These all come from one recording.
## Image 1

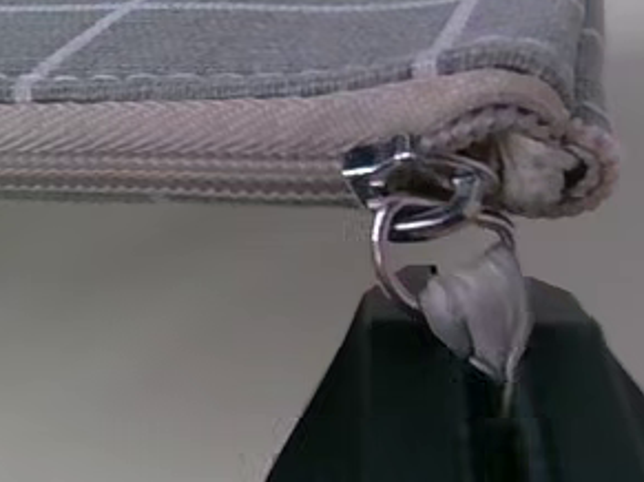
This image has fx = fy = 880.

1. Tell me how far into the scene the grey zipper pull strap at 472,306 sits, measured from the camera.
7.3cm
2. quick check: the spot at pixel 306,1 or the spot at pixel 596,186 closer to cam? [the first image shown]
The spot at pixel 596,186
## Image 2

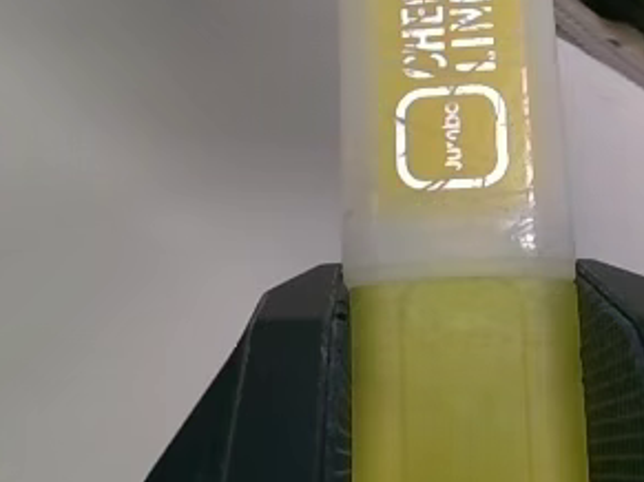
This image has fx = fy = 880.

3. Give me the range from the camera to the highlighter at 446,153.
9.2cm
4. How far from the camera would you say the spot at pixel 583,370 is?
8.6cm
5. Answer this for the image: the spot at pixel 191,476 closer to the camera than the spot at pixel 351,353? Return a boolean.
True
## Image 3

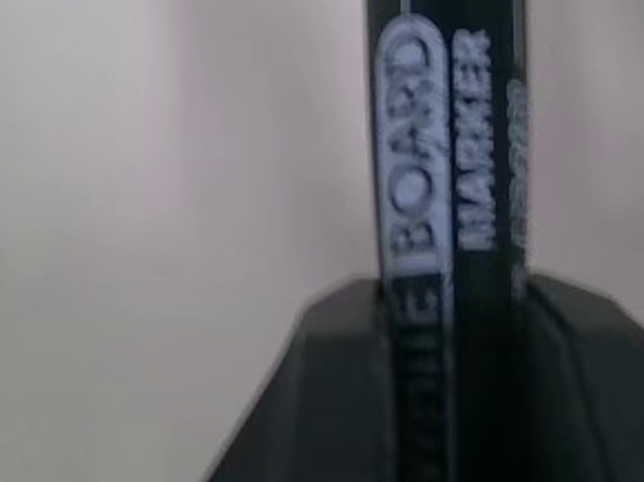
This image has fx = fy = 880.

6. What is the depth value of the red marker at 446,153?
8.2cm
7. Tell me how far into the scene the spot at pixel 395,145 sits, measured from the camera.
8.5cm
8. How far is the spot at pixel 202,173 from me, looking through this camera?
13.1cm
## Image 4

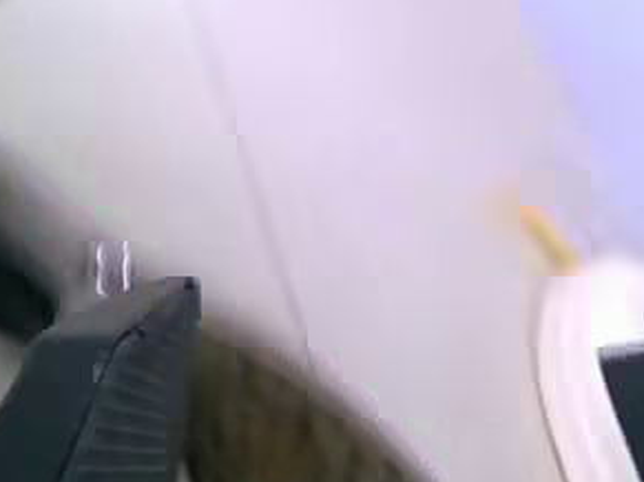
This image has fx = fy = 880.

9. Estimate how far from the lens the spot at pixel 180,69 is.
44.0cm
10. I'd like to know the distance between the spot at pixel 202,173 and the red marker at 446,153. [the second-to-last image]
5.7cm
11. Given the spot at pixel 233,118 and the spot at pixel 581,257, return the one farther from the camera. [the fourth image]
The spot at pixel 581,257
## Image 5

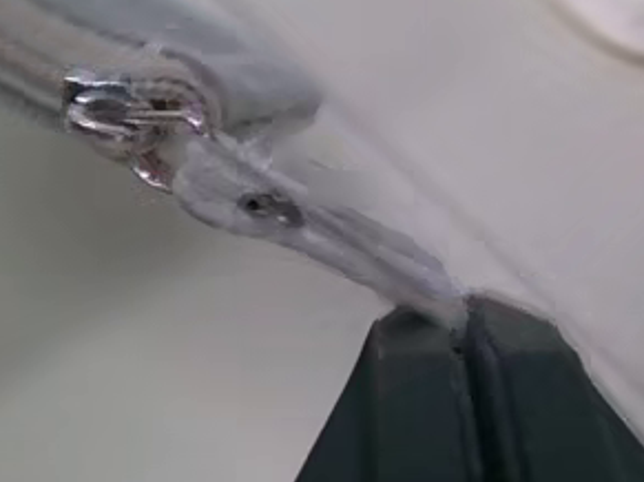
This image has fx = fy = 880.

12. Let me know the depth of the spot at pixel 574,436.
6.6cm
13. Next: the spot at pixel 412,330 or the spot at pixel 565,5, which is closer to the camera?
The spot at pixel 412,330
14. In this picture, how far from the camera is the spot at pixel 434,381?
7.3cm
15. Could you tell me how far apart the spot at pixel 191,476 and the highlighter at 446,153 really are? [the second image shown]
4.5cm
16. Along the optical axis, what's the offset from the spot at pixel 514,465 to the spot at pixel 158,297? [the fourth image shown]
-29.6cm
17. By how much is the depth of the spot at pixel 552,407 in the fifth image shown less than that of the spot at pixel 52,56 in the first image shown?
2.6cm
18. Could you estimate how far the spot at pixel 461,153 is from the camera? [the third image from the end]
8.2cm
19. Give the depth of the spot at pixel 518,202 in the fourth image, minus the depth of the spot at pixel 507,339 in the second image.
46.5cm
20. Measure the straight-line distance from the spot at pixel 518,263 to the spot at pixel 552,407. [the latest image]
18.4cm
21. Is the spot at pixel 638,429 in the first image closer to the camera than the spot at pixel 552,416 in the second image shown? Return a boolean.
True
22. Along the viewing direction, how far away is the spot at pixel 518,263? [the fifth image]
24.8cm
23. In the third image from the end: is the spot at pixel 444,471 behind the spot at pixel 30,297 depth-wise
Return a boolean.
False
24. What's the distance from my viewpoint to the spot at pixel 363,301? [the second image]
9.0cm
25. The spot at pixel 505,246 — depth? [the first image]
7.7cm
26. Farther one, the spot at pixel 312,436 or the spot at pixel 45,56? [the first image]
The spot at pixel 45,56
